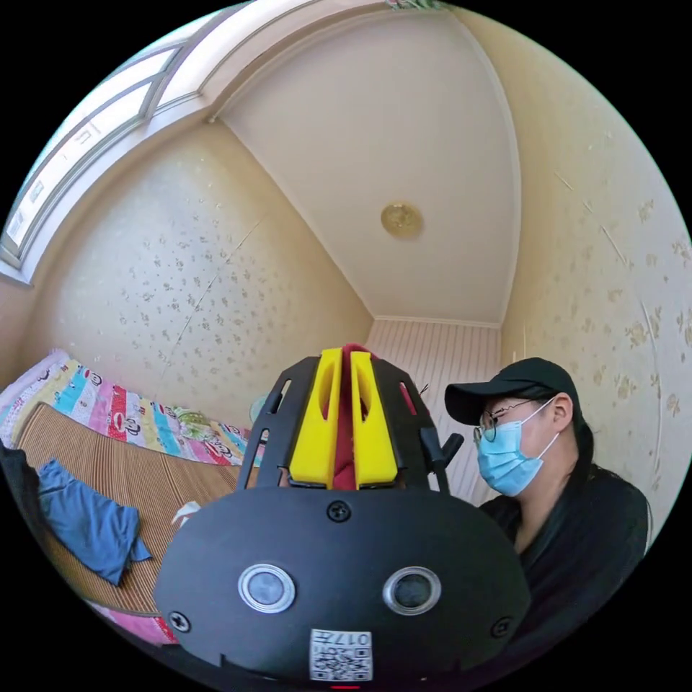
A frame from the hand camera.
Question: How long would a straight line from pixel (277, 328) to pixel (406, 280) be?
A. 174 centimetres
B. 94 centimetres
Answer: A

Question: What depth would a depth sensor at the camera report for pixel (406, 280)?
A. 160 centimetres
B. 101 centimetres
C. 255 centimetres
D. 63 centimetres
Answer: C

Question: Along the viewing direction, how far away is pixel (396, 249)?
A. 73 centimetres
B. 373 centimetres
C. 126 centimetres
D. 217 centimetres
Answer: D

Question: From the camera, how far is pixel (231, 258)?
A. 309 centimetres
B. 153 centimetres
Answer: B

